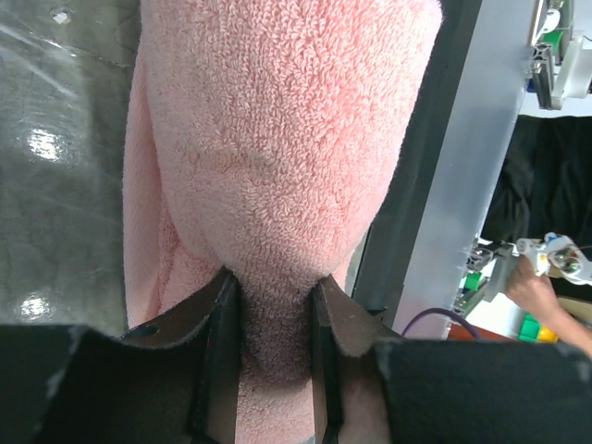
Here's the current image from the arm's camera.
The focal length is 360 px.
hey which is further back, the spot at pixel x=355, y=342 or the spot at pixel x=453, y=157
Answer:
the spot at pixel x=453, y=157
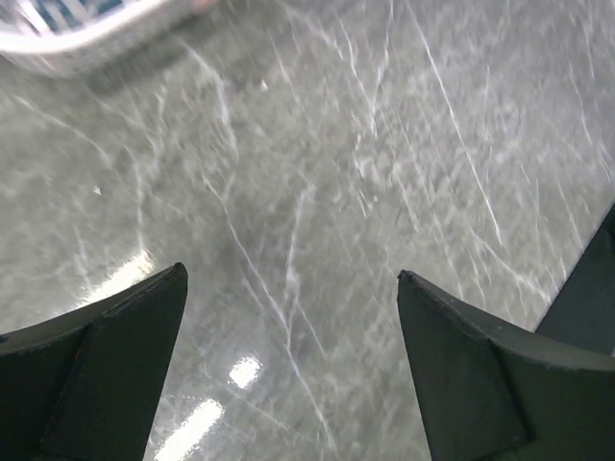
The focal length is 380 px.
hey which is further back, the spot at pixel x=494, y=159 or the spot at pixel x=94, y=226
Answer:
the spot at pixel x=494, y=159
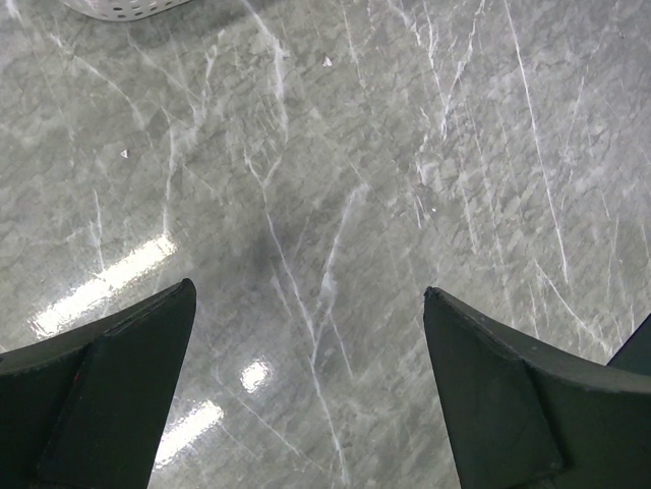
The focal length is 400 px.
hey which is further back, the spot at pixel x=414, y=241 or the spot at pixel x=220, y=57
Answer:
the spot at pixel x=414, y=241
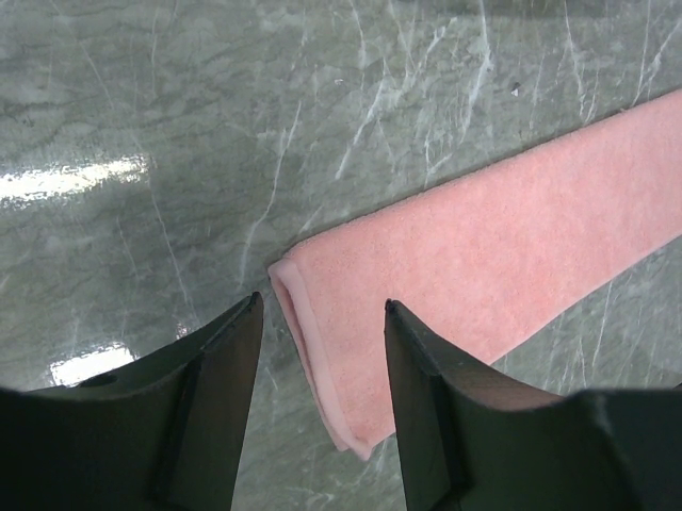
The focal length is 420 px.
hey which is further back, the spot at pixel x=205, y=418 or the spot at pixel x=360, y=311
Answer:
the spot at pixel x=360, y=311
